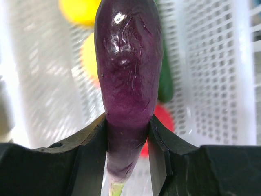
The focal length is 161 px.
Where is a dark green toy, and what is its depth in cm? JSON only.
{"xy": [165, 84], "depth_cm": 23.2}
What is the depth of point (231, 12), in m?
0.18
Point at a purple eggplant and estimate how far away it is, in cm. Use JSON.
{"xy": [126, 74], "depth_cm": 9.2}
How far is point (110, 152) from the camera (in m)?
0.13
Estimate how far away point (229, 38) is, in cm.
18.8
